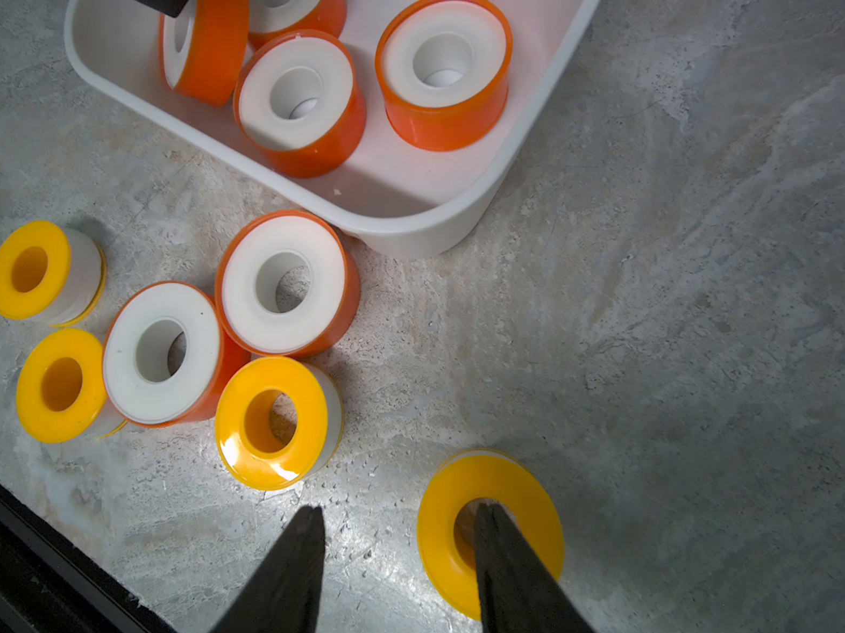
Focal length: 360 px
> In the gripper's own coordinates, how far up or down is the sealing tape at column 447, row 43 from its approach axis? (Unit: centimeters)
In the gripper's own frame, the vertical correction needed to align with the sealing tape at column 447, row 43 is 12.3 cm up.
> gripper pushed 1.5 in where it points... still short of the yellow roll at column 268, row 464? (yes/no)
yes
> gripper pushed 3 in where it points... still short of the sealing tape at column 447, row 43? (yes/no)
yes
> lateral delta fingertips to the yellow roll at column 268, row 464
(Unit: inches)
The lateral move that lines the hand up with the yellow roll at column 268, row 464 is 2.3 in left.
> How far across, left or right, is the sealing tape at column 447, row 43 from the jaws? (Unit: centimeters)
Compared with the fingertips, the sealing tape at column 447, row 43 sits off to the side by 2.7 cm right.
